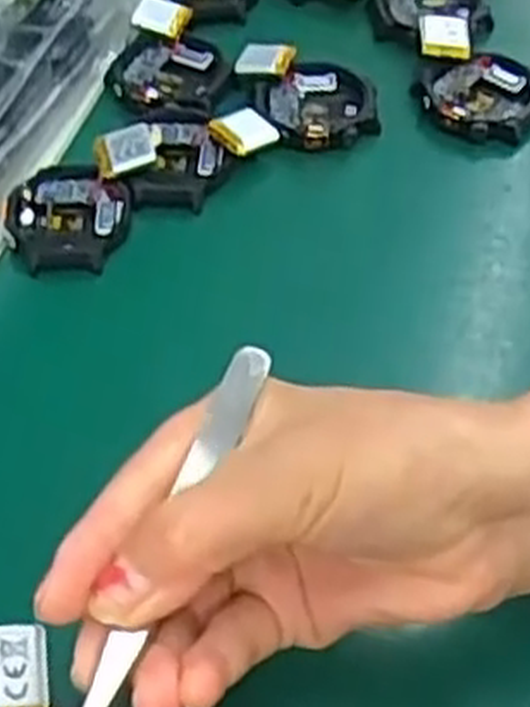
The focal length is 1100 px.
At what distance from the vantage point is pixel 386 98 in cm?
47.9

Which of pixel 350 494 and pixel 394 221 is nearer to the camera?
pixel 350 494

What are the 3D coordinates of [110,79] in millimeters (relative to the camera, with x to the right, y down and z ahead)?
(-68, -120, 488)

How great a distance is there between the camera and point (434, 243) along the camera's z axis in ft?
1.442

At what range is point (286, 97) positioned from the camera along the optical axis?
0.475 meters

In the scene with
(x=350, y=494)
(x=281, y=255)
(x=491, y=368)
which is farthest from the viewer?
(x=281, y=255)

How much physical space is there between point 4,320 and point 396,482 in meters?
0.220

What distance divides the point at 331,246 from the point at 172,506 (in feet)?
0.715

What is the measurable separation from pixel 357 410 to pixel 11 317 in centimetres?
20.2

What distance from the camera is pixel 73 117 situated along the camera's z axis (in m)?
0.474

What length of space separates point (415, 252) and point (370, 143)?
0.193 ft

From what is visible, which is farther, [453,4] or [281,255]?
[453,4]

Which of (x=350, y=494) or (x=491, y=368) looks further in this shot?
(x=491, y=368)

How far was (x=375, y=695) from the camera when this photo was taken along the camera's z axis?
32.8 centimetres

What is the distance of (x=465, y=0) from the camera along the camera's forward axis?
1.707 feet

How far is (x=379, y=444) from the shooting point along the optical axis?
0.254m

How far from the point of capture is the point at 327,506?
0.248 meters

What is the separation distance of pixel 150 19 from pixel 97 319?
157 millimetres

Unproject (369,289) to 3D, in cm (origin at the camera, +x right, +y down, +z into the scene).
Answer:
(4.1, -2.5, 43.1)

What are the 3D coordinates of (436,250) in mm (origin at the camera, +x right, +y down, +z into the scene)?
(68, -41, 437)

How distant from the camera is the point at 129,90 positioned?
0.481m

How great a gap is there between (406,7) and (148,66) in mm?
123

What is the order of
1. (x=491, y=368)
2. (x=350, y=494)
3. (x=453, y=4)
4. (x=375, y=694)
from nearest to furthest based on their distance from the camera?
(x=350, y=494) → (x=375, y=694) → (x=491, y=368) → (x=453, y=4)
